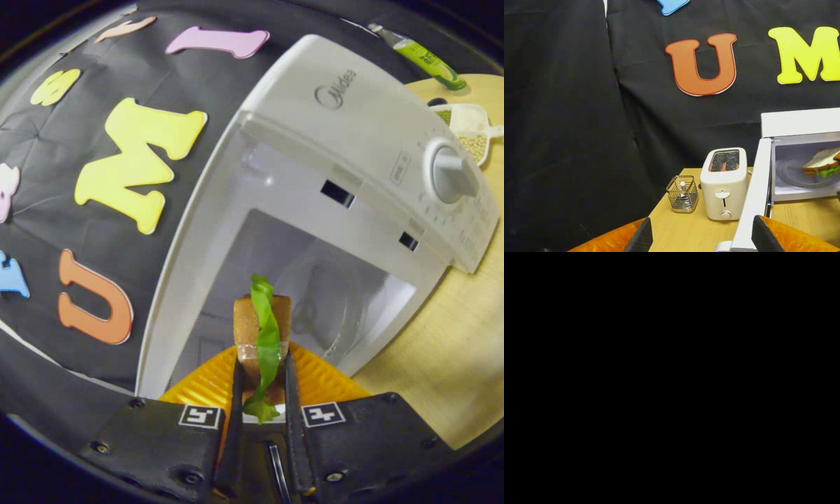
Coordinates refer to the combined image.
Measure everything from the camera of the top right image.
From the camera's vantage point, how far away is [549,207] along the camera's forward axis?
62.4 cm

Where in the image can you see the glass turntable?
[797,176]

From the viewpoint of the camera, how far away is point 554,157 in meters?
0.667

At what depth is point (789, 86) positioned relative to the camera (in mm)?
724

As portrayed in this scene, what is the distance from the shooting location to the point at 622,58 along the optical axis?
0.855m

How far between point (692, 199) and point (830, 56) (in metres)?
0.876

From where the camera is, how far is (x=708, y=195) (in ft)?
1.499

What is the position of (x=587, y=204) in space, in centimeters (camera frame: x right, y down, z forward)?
(-38.4, 37.3, 74.4)

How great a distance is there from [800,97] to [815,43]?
298 millimetres

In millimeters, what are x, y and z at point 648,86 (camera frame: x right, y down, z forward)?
(-108, -199, 864)

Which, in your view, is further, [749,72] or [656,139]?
[656,139]

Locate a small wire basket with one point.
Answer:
(683, 193)

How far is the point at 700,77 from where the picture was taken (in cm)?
82.1

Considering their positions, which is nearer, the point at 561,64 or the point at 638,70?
the point at 561,64

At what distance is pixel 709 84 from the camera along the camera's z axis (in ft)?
2.685

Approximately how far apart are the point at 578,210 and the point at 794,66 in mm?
1158

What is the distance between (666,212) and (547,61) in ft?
2.518

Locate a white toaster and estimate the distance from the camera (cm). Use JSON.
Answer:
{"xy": [724, 183], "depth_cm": 43.4}

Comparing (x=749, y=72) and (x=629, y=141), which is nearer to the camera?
(x=749, y=72)

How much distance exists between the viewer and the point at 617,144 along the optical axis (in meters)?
0.866
